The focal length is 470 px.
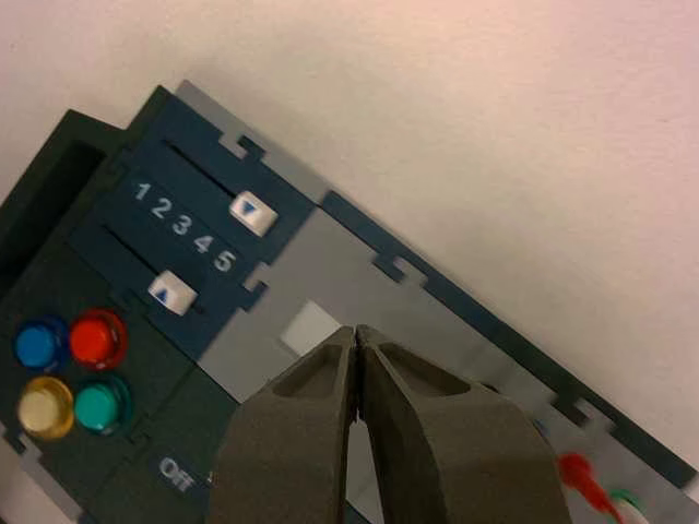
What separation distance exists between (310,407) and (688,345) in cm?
28.1

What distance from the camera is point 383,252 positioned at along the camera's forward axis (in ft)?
0.720

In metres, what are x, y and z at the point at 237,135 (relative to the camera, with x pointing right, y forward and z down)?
(-0.057, 0.233, -0.064)

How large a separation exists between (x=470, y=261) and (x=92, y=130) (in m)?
0.233

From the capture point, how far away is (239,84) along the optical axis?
32.6cm

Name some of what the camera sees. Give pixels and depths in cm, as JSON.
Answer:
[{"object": "knob", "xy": [253, 212], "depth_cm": 21.3}]

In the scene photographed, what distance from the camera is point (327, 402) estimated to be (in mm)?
88

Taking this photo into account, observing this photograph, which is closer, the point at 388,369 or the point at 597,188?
the point at 388,369

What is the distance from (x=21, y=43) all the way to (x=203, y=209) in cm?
26.9

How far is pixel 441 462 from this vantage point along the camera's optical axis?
2.77 inches

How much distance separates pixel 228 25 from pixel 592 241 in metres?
0.287

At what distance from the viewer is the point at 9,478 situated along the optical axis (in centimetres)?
33.6

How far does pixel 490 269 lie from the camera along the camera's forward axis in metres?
0.295

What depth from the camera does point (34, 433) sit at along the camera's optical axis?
0.236m

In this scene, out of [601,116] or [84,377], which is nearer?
[84,377]

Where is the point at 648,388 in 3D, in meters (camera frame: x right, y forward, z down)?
(0.175, 0.278, 0.074)

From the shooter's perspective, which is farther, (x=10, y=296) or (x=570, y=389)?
(x=10, y=296)

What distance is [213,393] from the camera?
0.748ft
